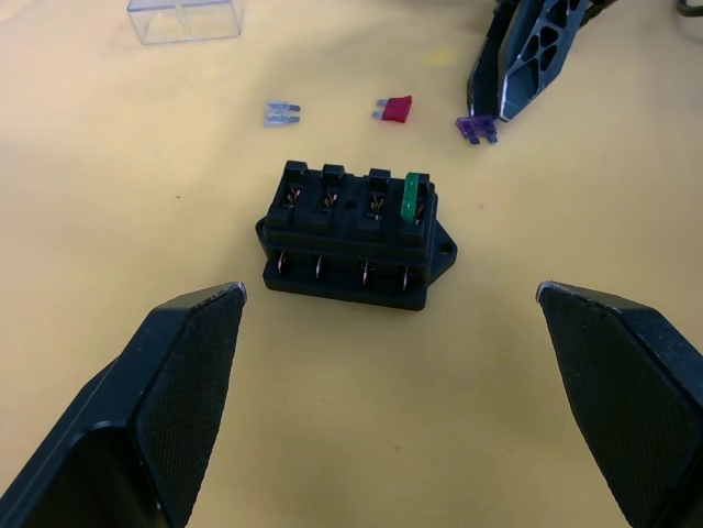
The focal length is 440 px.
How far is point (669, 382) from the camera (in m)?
0.06
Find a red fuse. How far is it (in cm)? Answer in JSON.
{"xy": [397, 107], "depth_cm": 23.5}
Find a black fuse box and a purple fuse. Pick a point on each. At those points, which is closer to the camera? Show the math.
Black fuse box: pixel (337, 239), depth ~ 15.7 cm
Purple fuse: pixel (477, 127), depth ~ 21.9 cm
Depths: 15.7 < 21.9
Closer to the camera: black fuse box
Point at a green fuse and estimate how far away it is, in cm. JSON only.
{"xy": [409, 206], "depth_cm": 15.4}
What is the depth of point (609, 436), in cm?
7.4
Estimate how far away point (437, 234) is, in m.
0.18
